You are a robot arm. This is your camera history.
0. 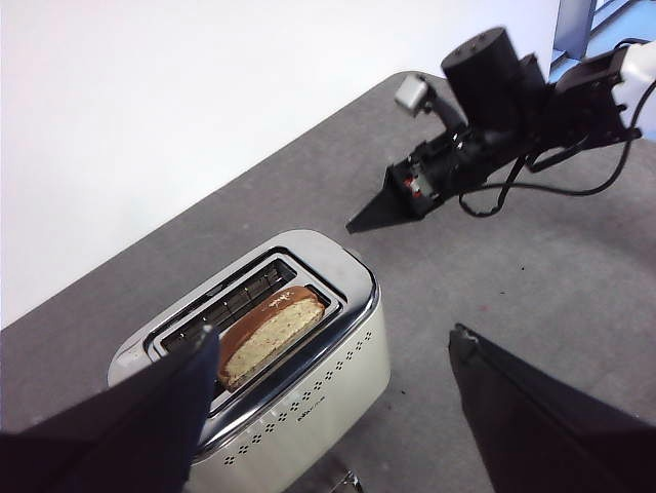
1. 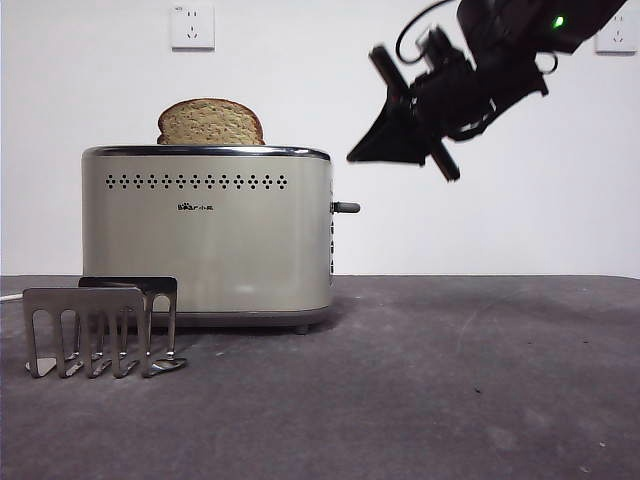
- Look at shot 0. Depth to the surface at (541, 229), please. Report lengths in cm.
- Somewhere near 70.3 cm.
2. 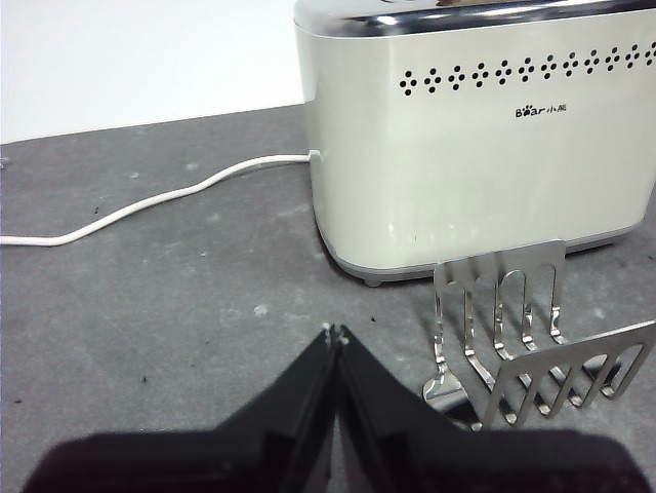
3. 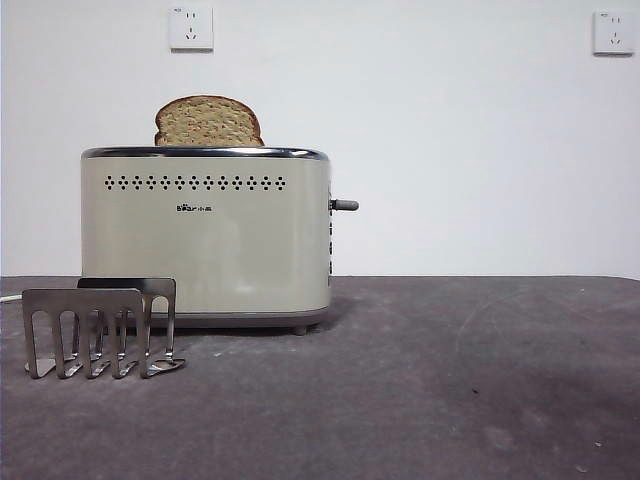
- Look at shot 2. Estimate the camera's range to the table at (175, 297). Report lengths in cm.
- Its depth is about 34.9 cm.
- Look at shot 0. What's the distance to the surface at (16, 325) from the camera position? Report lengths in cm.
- Its depth is about 73.1 cm.
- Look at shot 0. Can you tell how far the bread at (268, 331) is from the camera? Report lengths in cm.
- The depth is 38.9 cm.
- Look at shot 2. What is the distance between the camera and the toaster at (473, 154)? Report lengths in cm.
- The depth is 27.6 cm.
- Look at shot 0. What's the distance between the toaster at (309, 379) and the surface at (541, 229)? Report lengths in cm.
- Straight line: 46.8 cm.
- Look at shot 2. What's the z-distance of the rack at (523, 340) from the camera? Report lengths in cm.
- 28.6 cm.
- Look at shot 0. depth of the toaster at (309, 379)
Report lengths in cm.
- 40.4 cm from the camera.
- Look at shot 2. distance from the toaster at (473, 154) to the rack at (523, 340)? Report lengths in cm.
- 11.7 cm
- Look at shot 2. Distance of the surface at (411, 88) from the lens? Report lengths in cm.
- Approximately 25.0 cm.
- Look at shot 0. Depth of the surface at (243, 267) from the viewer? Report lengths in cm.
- 49.2 cm or so.
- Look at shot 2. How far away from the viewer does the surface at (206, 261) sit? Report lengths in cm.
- The surface at (206, 261) sits about 38.6 cm away.
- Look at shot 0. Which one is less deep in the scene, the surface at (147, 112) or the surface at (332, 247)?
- Closer: the surface at (332, 247)
